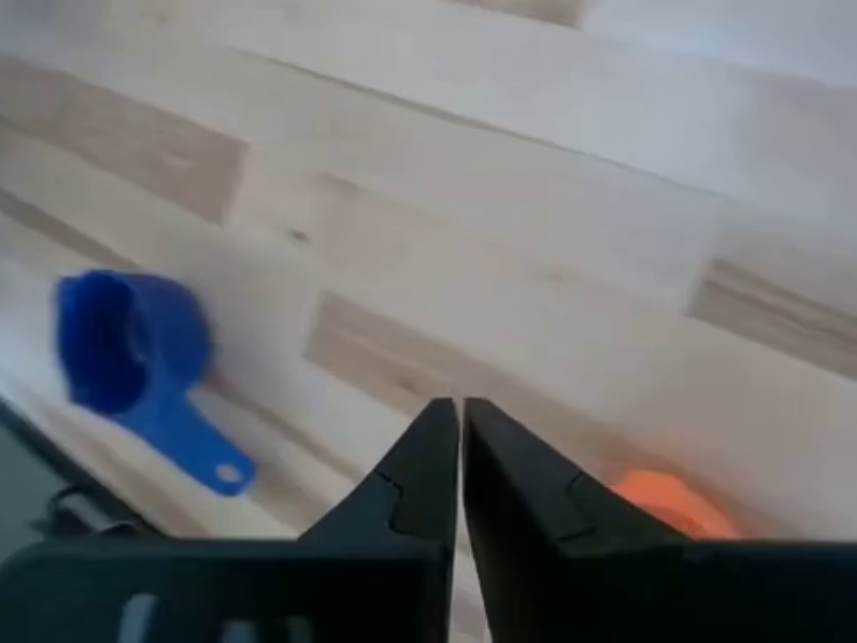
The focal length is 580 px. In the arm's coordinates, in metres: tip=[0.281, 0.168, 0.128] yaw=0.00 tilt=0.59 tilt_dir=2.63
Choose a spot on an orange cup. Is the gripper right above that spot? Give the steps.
Orange cup: at (666, 501)
Spot straight below the gripper: (607, 349)
Error right in the image ≈ 0.026 m
Error up in the image ≈ -0.048 m
Image right, in the arm's axes = (cos(yaw), sin(yaw)) = (cos(0.00), sin(0.00)) = (1.000, 0.000)
Image up, in the arm's axes = (-sin(yaw), cos(yaw)) = (0.000, 1.000)
Move = error right × image right + error up × image up = 0.026 × (1.000, 0.000) + (-0.048) × (0.000, 1.000) = (0.026, -0.048) m
Target = tip + move = (0.281, 0.168) + (0.026, -0.048) = (0.307, 0.120) m
Length of the move = √(0.026² + (-0.048)²) = 0.055 m
Lined up (within 0.02 m)? 0.055 ≥ 0.02, so no
